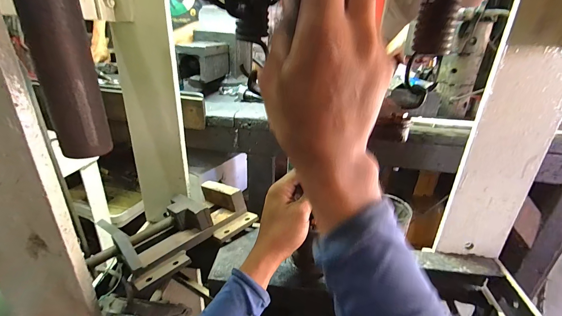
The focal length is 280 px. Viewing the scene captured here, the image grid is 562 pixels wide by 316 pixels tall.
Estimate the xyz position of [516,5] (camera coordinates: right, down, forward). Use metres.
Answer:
(0.345, -0.224, 0.407)

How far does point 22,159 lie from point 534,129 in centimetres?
69.8

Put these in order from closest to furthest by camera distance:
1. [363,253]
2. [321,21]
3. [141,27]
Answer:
[321,21] → [363,253] → [141,27]

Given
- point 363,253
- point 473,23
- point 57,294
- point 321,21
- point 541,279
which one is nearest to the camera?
point 321,21

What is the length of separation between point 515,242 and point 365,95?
2.769 feet

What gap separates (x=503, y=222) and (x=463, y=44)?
0.41 meters

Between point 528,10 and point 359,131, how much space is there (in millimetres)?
427

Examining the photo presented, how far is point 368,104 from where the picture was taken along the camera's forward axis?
0.558ft

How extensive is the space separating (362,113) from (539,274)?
3.046 ft

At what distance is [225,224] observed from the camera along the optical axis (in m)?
0.50

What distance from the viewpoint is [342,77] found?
155mm

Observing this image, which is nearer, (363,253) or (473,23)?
(363,253)

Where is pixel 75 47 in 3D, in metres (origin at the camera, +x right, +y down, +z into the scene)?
(-0.106, -0.057, 0.143)

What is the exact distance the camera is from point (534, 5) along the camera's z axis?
1.303ft

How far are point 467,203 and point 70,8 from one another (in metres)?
0.64

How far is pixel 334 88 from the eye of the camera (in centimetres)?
15.7

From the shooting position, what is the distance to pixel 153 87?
1.664 feet

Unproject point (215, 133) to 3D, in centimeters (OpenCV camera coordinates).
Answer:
(-17.4, -6.6, 73.8)

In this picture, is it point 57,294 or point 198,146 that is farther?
point 198,146

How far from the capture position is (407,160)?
669 millimetres

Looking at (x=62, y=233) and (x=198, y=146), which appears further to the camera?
(x=198, y=146)

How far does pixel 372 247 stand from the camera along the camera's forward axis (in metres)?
0.17

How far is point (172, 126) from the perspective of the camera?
535 millimetres
